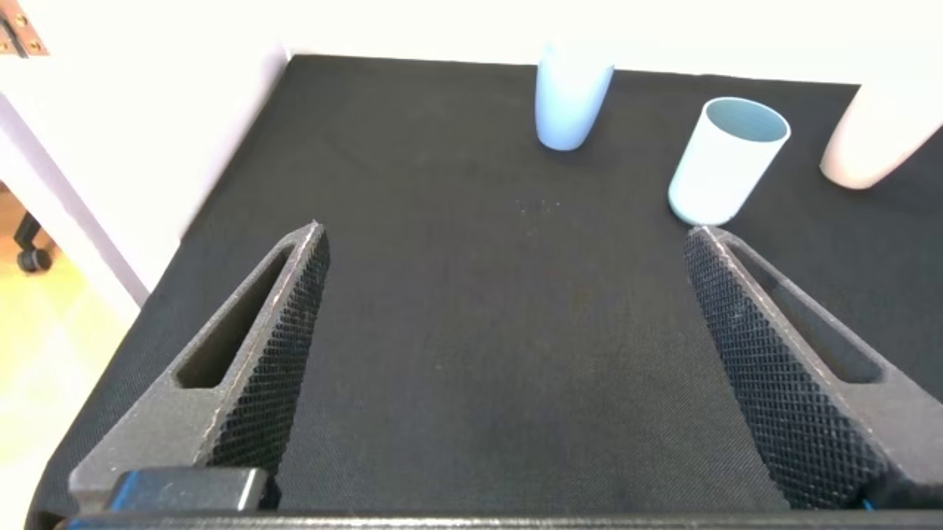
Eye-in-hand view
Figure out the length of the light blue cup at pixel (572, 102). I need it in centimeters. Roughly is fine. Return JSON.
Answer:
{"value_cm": 11}
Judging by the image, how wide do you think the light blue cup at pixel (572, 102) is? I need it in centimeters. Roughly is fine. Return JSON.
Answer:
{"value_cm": 7}
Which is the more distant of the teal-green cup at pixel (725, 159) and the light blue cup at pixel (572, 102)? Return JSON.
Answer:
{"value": "light blue cup"}
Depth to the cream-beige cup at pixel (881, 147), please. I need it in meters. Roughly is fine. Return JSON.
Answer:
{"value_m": 0.46}
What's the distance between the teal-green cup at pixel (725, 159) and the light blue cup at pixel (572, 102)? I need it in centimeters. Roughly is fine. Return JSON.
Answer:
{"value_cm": 16}
